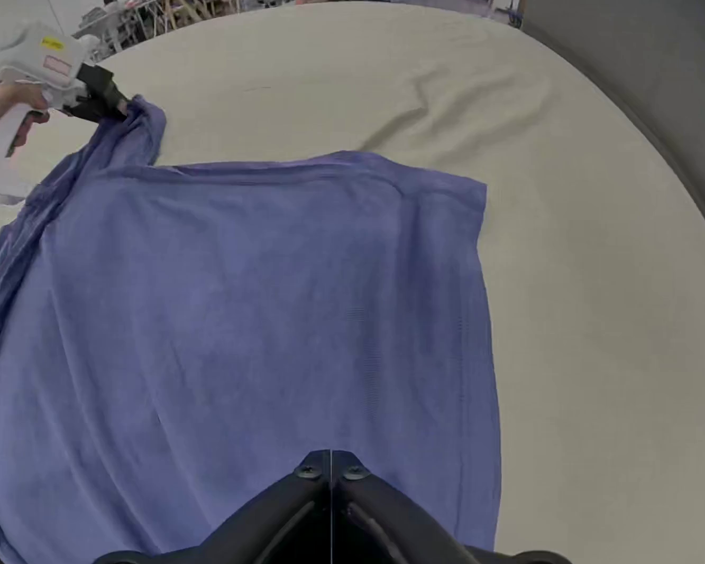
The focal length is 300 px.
If you measured from the camera, would point (182, 131) or point (509, 85) be closer? Answer: Point (182, 131).
How far from the camera would you say point (320, 132) is, in meters? No need to be exact. Answer: 0.26 metres.
Estimate the distance from the camera to point (362, 120). Report lengths in meters. No need to be exact. Answer: 0.27 metres.
Can you see whether point (256, 136) or point (500, 111) is farther from the camera? Answer: Point (500, 111).
How far away does point (274, 311) sit from the point where this was shot, in meters? No need to be exact. Answer: 0.19 metres.
